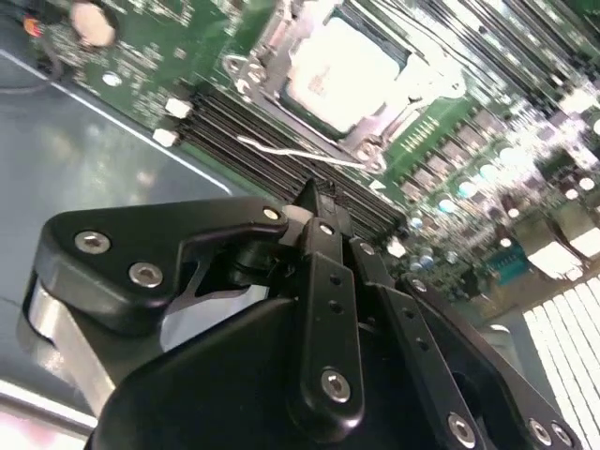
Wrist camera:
Measured from the camera, pixel (139, 341) is 6.9 cm away.
Relative to the camera, pixel (425, 208) sits at a depth of 22.4 cm.
The range from the camera to pixel (448, 275) is 25.4 cm.
From the lens, pixel (428, 407) is about 6.6 cm away.
